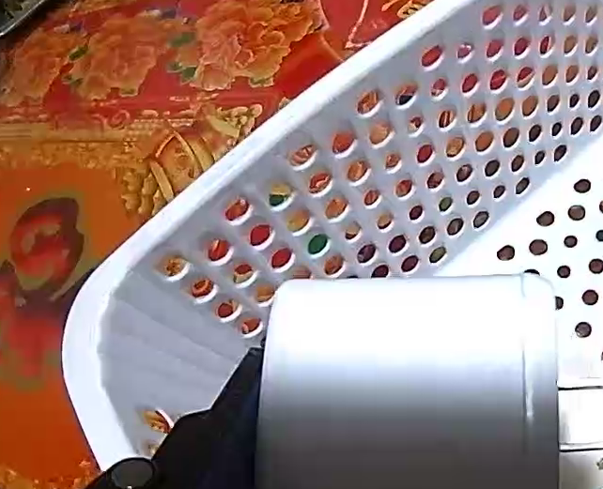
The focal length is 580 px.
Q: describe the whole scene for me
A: A white plastic basket with round holes sits on a red and orange surface with a floral pattern. A smooth silver-white cylindrical object fills the lower middle of the view, with a black part beside it on the left. Part of a pale object is visible at the lower right edge.
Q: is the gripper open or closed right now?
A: Can't tell from this view
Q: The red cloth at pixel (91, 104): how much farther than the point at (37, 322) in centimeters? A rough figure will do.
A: 6 centimeters.
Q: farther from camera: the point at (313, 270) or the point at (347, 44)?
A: The point at (347, 44).
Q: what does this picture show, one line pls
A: A close view of a perforated white basket on a colourful floral-patterned surface, partly blocked by a silver-white cylindrical object and a black part.
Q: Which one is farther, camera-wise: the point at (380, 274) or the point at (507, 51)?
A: The point at (380, 274).
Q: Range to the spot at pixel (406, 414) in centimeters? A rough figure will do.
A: 9 centimeters.
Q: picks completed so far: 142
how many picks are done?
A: 142 picks
